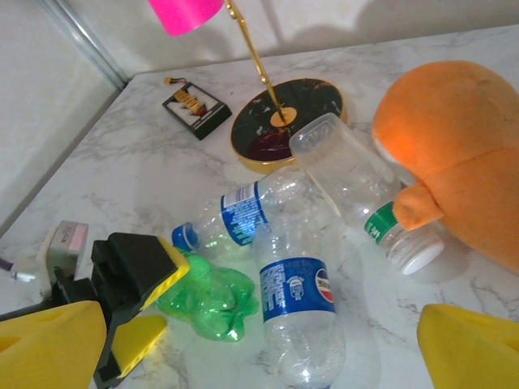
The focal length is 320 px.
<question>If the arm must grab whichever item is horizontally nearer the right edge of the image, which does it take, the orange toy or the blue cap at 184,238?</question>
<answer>the orange toy</answer>
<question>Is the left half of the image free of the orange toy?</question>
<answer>yes</answer>
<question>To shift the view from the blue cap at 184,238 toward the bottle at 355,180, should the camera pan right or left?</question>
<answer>right</answer>
